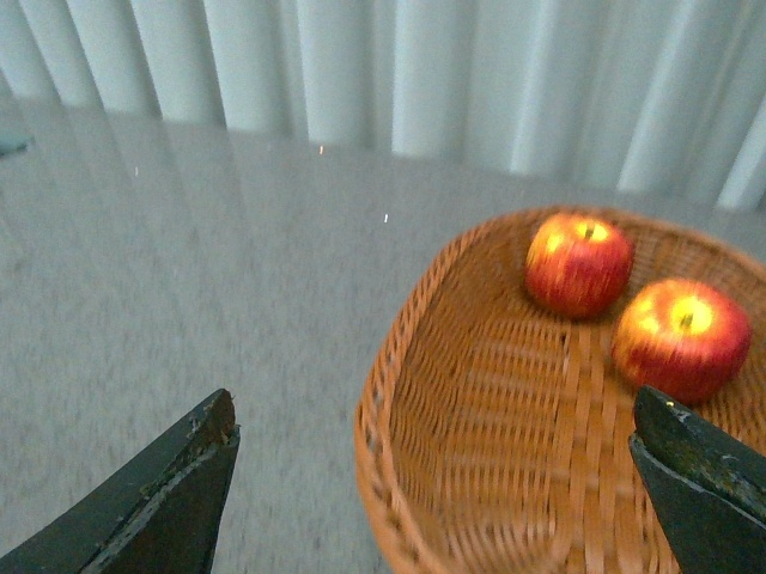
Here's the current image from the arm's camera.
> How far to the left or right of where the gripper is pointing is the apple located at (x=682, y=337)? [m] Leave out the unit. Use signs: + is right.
+0.157
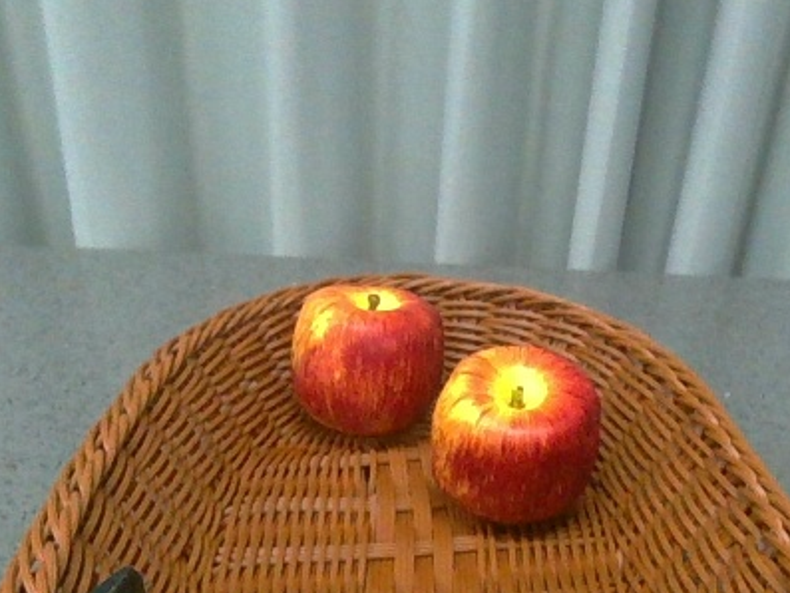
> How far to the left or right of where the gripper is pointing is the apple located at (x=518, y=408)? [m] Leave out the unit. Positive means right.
+0.038
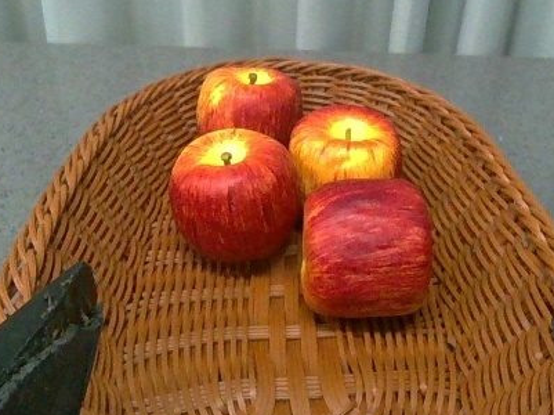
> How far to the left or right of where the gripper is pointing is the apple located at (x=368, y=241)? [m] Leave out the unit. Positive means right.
+0.036
